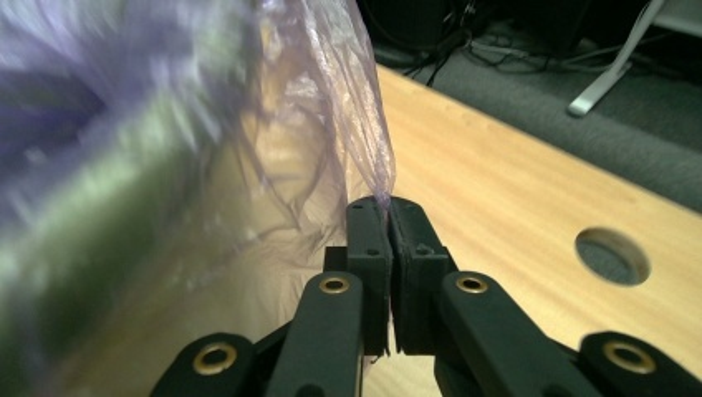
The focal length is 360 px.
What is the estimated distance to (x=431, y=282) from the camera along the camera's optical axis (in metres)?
0.076

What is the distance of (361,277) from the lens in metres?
0.076

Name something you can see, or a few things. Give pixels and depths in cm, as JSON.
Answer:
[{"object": "purple bag", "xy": [348, 108], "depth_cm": 13.0}]

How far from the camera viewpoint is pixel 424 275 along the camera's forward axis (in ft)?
0.249

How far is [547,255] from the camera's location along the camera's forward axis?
263 millimetres

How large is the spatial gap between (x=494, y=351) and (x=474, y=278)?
2.1 centimetres

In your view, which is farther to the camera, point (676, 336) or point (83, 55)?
point (676, 336)

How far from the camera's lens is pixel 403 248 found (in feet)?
0.266

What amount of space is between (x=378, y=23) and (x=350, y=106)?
164.1 cm

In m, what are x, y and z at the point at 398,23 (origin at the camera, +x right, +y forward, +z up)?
(0.206, 1.543, 0.751)

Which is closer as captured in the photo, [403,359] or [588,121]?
[403,359]

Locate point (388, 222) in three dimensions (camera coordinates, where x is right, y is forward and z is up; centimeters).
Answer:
(1.0, 9.7, -0.6)

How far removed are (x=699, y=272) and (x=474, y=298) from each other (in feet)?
0.976

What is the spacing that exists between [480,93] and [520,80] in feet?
0.718

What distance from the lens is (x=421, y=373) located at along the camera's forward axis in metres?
0.212

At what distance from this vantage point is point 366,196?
0.119 metres

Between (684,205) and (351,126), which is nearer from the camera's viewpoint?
(351,126)

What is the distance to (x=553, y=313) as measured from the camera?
23.5 cm
